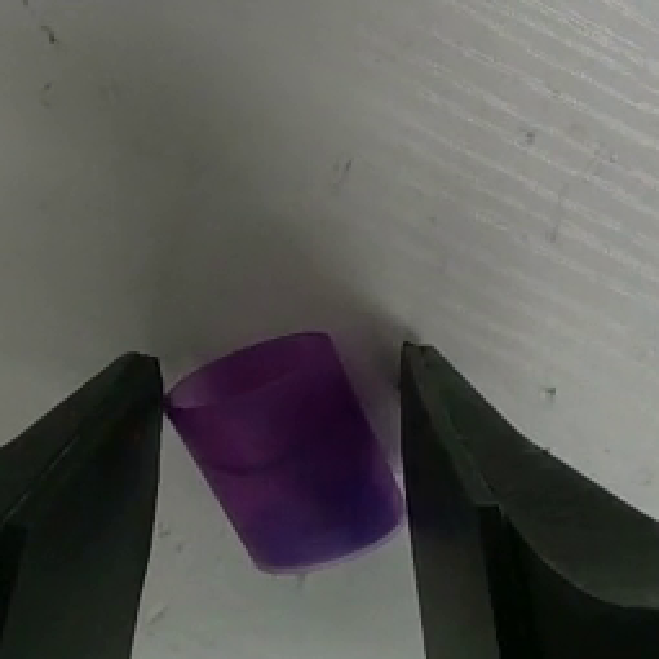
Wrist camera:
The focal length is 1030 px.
<question>Give me the range from the camera to the purple cap at x=272, y=425.</question>
<answer>14.2 cm.</answer>
<question>Exceeds 4 cm in width: the purple cap at x=272, y=425? True or false?</question>
<answer>False.</answer>
